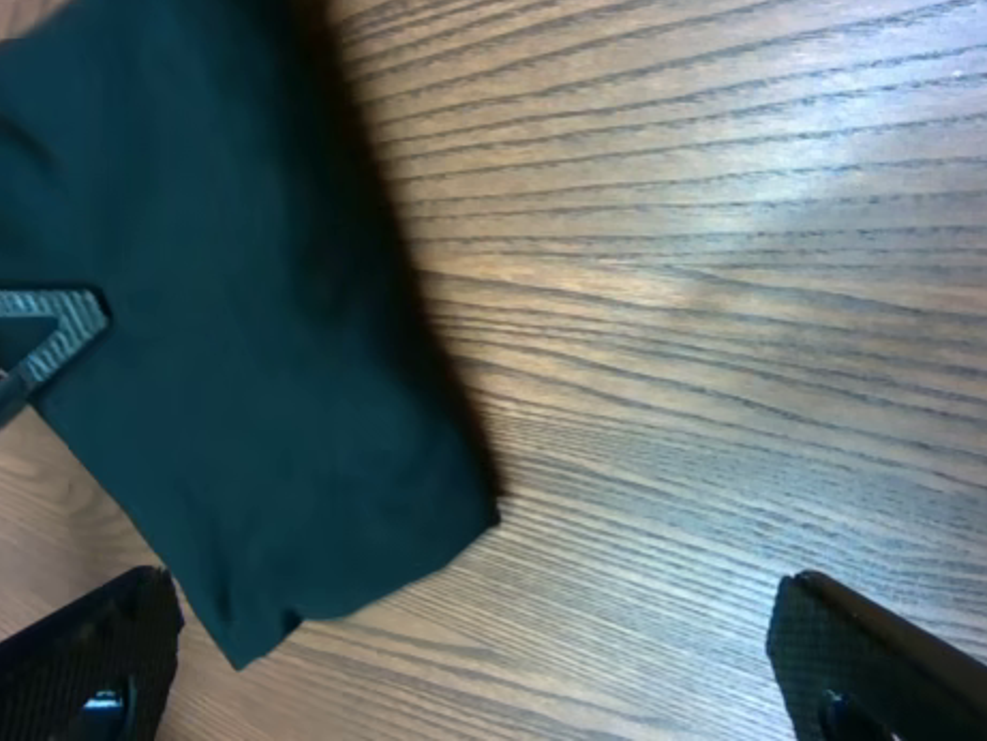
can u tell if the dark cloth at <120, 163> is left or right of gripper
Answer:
Left.
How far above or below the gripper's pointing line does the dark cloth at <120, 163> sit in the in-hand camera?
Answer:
Up 3.2 centimeters.
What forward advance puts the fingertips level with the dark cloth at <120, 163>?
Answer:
16.9 centimeters.
